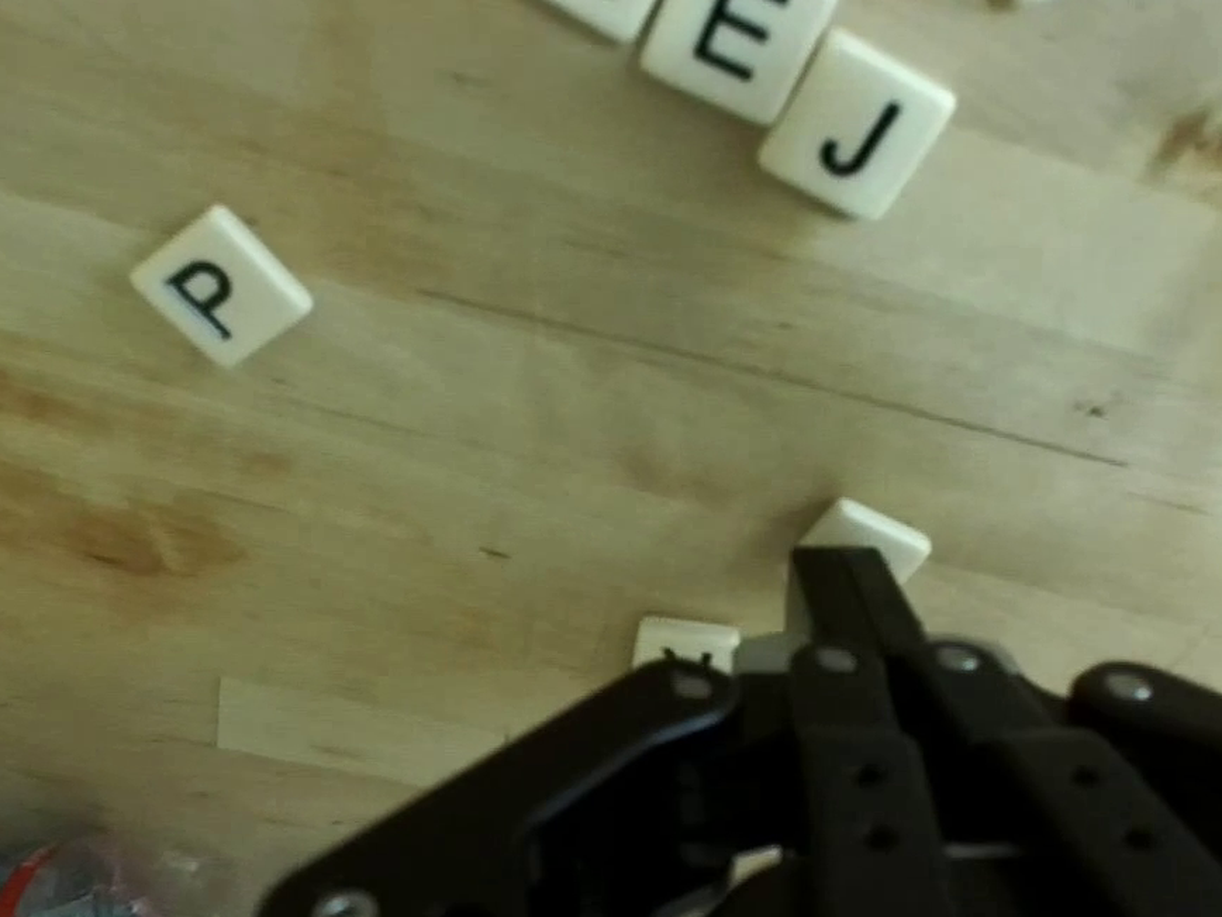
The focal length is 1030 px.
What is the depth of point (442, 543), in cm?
18.2
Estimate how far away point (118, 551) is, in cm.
18.6
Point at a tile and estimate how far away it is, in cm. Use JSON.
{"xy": [870, 110], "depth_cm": 12.9}
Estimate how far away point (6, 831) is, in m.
0.24
